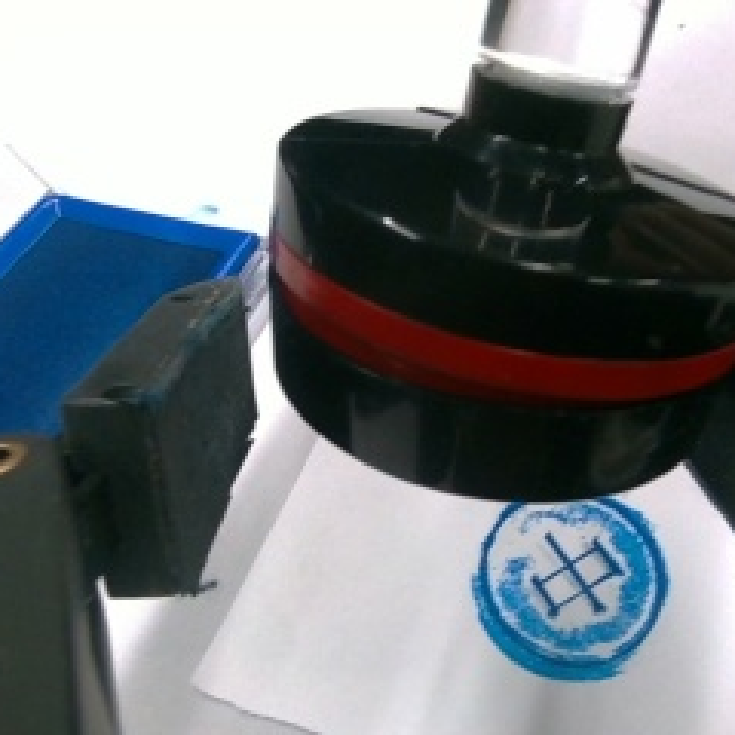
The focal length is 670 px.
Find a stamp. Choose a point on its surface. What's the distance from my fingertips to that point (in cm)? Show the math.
Where the fingertips would meet: at (449, 338), depth ≈ 10.8 cm
Stamp: at (571, 577), depth ≈ 14.7 cm
Forward = object depth − fingertip depth = 14.7 − 10.8 = 3.9 cm
Right of the fingertips ≈ 2.9 cm
Down from the fingertips ≈ 5.1 cm
Distance = √(forward² + right² + down²) = √(3.9² + 2.9² + 5.1²) = 7.0 cm
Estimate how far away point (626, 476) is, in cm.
8.1
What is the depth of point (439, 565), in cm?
15.2
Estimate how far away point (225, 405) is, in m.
0.093
